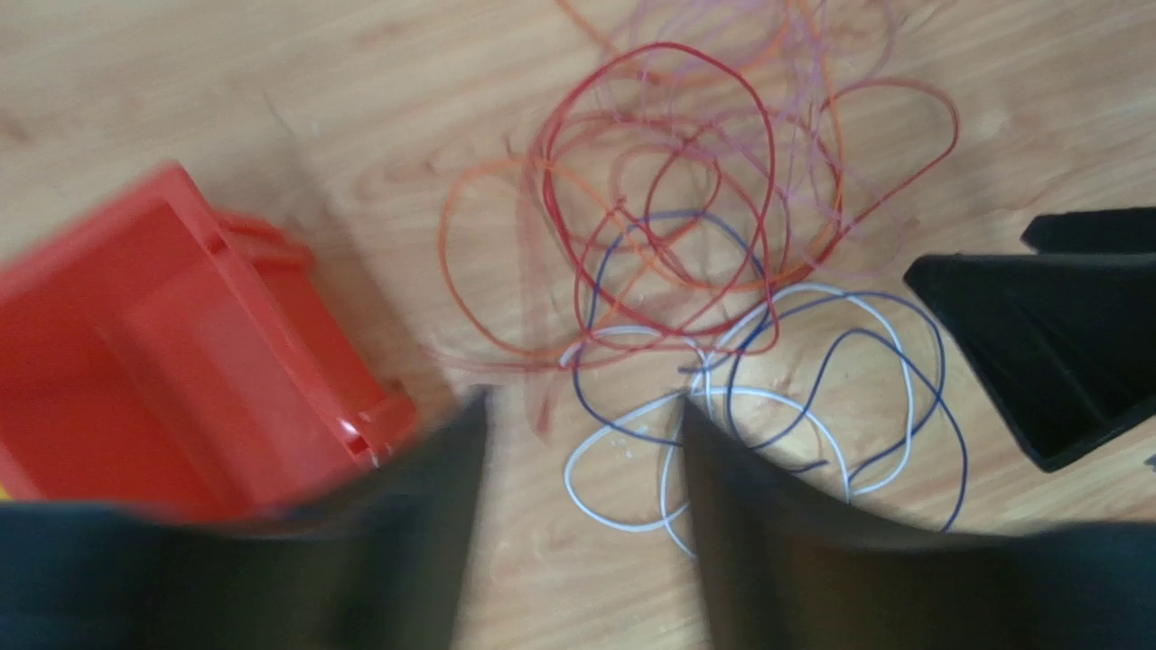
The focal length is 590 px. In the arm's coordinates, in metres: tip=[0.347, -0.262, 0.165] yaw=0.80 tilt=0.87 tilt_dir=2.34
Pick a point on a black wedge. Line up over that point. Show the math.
Black wedge: pixel (1058, 338)
Spot straight below the gripper: (574, 366)
Offset right in the image ≈ 0.140 m
Offset up in the image ≈ 0.017 m
Image right, in the arm's axes = (cos(yaw), sin(yaw)) = (cos(0.80), sin(0.80)) = (0.697, 0.717)
Image up, in the arm's axes = (-sin(yaw), cos(yaw)) = (-0.717, 0.697)
Move = offset right × image right + offset up × image up = 0.140 × (0.697, 0.717) + 0.017 × (-0.717, 0.697) = (0.085, 0.112) m
Goal = tip + move = (0.347, -0.262) + (0.085, 0.112) = (0.432, -0.150) m
Distance to move = √(0.085² + 0.112²) = 0.141 m
Already lined up (within 0.02 m)? 0.141 ≥ 0.02, so no
